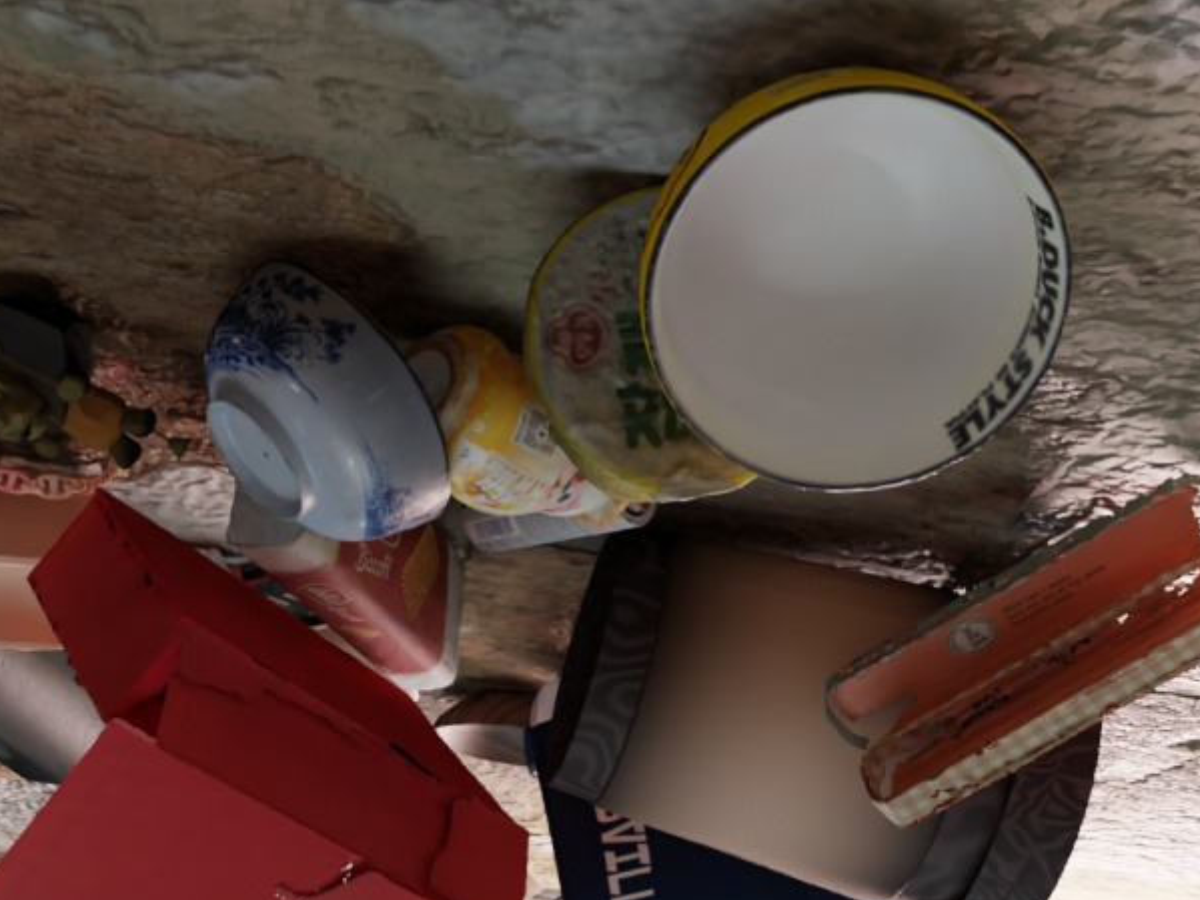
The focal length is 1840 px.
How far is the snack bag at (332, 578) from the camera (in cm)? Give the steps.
Endpoints: (239, 484), (457, 671)
Actual size ≈ 13.2 cm
Apparent size = √((457 - 239)² + (671 - 484)²) = 287 px
Distance = focal length · actual size / apparent size = 1840 · 13.2 / 287 = 84.6 cm
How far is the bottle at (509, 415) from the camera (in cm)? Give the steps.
Endpoints: (435, 331), (597, 525)
Actual size ≈ 9.8 cm
Apparent size = √((597 - 435)² + (525 - 331)²) = 253 px
Distance = focal length · actual size / apparent size = 1840 · 9.8 / 253 = 71.3 cm
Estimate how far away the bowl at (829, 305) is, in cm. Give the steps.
Endpoints: (638, 280), (1071, 280)
Actual size ≈ 12.3 cm
Apparent size = 1071 - 638 = 433 px
Distance = focal length · actual size / apparent size = 1840 · 12.3 / 433 = 52.3 cm
